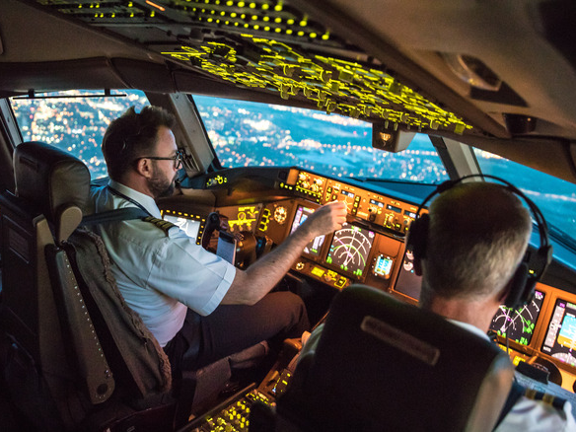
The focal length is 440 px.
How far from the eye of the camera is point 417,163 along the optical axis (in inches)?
107

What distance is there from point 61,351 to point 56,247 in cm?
43

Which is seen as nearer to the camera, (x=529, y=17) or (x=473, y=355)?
(x=529, y=17)

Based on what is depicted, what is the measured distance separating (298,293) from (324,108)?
50.1 inches

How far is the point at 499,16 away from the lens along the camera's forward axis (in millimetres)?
583

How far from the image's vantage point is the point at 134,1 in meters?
1.02

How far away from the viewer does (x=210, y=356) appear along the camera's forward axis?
2.01 metres

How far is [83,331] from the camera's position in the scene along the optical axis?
61.5 inches

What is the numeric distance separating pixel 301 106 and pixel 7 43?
1900mm

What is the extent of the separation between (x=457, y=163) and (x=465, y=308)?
201 cm

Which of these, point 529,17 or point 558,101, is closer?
point 529,17

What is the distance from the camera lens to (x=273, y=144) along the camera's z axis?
10.4 ft

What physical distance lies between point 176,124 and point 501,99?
2.65m

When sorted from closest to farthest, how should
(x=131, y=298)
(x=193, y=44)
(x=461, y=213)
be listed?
(x=461, y=213), (x=193, y=44), (x=131, y=298)

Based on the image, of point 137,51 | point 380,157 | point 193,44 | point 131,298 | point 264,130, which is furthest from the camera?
point 264,130

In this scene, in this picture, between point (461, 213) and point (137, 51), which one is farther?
point (137, 51)

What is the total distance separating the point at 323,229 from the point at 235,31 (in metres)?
0.99

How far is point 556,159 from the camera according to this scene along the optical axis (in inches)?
56.8

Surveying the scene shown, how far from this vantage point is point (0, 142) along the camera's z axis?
3496 mm

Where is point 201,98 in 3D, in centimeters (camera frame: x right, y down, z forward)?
(-65, -89, 330)

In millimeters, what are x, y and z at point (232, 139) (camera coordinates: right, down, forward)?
(-446, -610, 3491)

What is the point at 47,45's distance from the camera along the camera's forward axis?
2.56 m

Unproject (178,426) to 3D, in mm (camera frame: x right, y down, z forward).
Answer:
(-483, 924, 1914)
